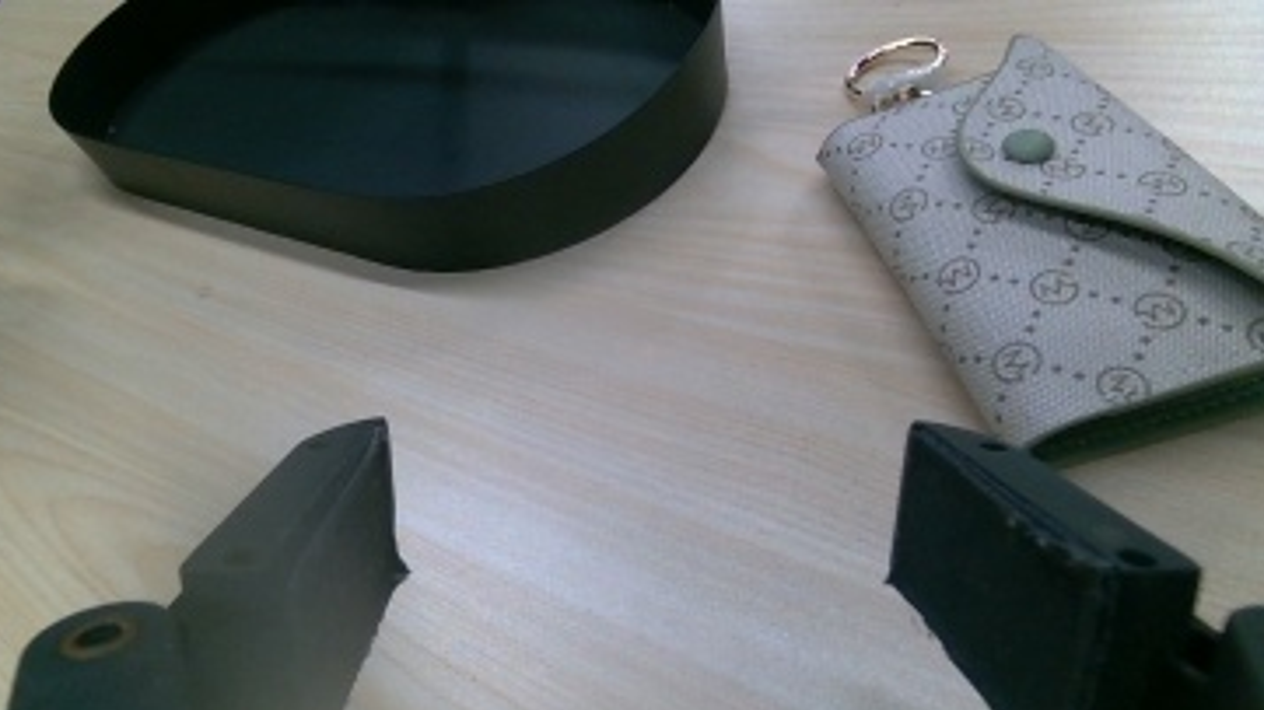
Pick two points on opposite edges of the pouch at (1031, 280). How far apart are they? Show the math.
Actual size ≈ 6.2 cm
Edges: (938, 342), (1202, 169)
Apparent size = sqrt((1202 - 938)^2 + (342 - 169)^2) = 316 px
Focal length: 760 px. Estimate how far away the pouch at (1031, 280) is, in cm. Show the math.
Depth = focal length * actual size / apparent size = 760 * 6.2 / 316 = 14.9 cm
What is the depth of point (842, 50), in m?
0.247
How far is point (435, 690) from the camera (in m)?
0.159
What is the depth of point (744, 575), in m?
0.157
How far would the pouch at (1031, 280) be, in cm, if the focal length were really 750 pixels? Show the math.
Depth = focal length * actual size / apparent size = 750 * 6.2 / 316 = 14.7 cm
